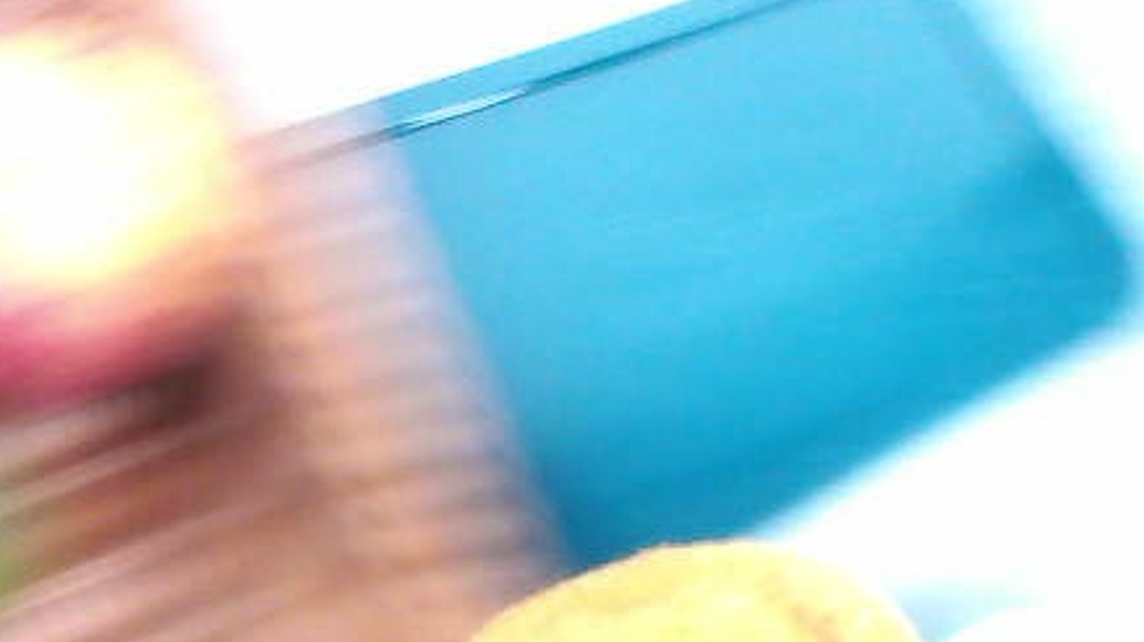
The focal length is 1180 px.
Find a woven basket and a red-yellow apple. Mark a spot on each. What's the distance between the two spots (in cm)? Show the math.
Woven basket: at (267, 533), depth ≈ 27.8 cm
Red-yellow apple: at (40, 189), depth ≈ 22.5 cm
Gap across the image ≈ 7.1 cm
Depth gap = 27.8 - 22.5 = 5.3 cm
Distance = sqrt(gap across the image^2 + depth gap^2) = sqrt(7.1^2 + 5.3^2) = 8.9 cm
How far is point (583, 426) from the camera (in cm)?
31.6
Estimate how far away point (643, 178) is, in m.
0.34
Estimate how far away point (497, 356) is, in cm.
31.6
